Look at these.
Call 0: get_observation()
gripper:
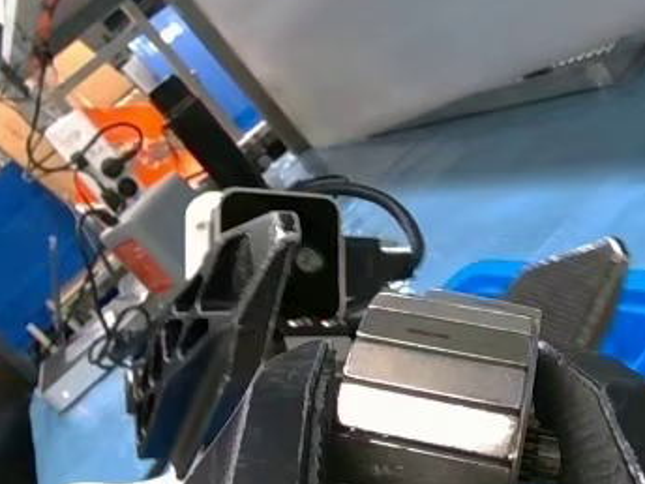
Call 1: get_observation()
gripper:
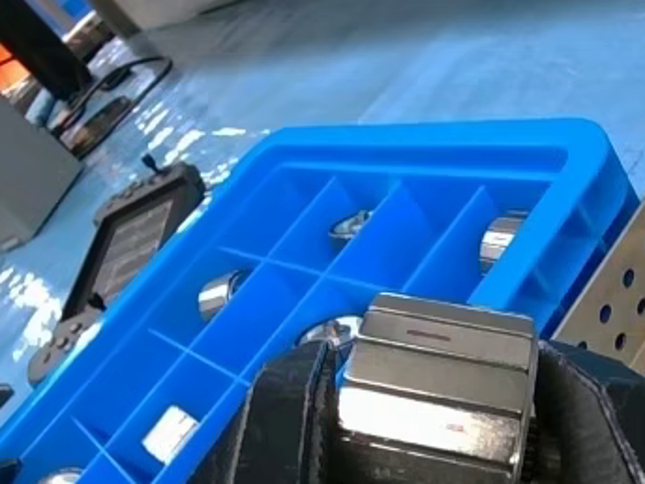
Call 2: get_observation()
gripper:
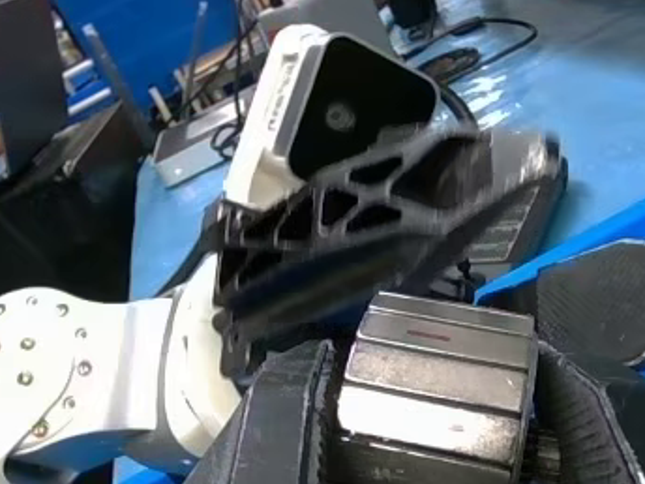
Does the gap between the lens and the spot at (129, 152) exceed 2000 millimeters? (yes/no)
No
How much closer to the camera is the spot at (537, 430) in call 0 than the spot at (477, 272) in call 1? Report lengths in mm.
178 millimeters
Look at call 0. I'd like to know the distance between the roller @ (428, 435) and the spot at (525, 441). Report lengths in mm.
15 millimeters
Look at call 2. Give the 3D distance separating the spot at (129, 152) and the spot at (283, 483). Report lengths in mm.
1218 millimeters
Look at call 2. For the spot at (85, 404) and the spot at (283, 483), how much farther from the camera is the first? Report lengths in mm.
156 millimeters
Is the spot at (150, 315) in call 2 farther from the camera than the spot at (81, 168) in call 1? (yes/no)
No
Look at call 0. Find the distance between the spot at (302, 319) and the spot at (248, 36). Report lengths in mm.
1060 millimeters
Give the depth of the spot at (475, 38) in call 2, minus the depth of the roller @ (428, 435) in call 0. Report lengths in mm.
914 millimeters
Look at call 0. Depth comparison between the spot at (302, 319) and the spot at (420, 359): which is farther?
The spot at (302, 319)
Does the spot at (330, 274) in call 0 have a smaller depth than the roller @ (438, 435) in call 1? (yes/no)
No
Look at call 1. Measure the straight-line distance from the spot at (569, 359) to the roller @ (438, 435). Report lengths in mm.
19 millimeters
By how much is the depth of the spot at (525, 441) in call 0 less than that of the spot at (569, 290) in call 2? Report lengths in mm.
54 millimeters
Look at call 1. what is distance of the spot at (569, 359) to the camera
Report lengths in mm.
86 millimeters
